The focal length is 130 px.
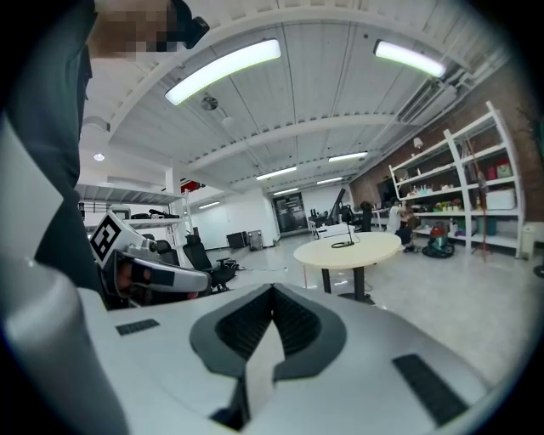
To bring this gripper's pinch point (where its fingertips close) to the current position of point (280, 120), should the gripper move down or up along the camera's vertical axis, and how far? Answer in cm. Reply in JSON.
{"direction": "up", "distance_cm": 191.7}

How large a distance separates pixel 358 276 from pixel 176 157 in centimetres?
364.5

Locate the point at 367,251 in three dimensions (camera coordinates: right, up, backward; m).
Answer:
(0.659, -0.217, -0.774)

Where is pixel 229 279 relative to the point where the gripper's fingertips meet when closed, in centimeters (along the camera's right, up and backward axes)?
(-67.4, -84.0, -168.0)

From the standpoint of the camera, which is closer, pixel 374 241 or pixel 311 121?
pixel 374 241

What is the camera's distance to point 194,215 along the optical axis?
5.299m

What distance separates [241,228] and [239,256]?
44.70 inches

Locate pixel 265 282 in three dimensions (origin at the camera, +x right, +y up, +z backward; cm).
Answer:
(-16.0, -116.9, -229.8)

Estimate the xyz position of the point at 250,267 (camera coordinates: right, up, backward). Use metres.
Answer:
(-0.650, -1.268, -3.375)

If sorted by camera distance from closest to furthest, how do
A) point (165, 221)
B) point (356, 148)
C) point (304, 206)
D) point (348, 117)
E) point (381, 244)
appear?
point (381, 244) < point (165, 221) < point (348, 117) < point (356, 148) < point (304, 206)

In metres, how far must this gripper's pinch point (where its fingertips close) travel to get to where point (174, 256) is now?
1.941

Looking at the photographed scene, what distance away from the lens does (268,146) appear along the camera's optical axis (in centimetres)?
282.5

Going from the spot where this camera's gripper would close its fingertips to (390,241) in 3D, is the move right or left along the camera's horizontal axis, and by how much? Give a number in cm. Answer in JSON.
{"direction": "right", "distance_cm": 94.5}

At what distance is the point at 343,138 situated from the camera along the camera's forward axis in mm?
2803

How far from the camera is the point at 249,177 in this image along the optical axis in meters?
4.511

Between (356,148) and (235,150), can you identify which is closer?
(235,150)

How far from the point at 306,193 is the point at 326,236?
3670 millimetres

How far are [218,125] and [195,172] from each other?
5.523 ft

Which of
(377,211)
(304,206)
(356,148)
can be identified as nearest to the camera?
(356,148)

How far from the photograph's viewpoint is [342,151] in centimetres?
360.1

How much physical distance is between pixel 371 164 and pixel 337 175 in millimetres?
1445

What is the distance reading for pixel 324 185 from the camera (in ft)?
17.150

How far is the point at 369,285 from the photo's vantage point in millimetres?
1366

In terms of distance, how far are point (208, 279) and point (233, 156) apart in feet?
11.114

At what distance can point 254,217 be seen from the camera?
5129 millimetres

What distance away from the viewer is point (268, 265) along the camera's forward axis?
3.263 m

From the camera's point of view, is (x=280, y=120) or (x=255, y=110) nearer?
(x=255, y=110)
